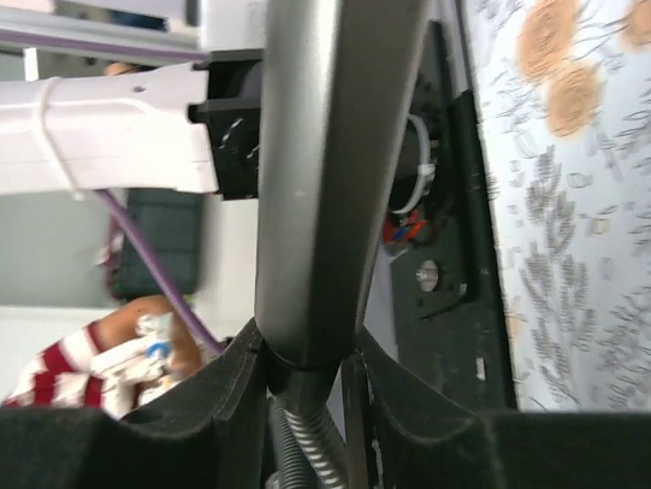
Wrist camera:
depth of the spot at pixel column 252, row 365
roughly 0.099 meters
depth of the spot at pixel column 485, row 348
roughly 0.254 meters
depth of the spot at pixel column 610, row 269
roughly 0.177 meters
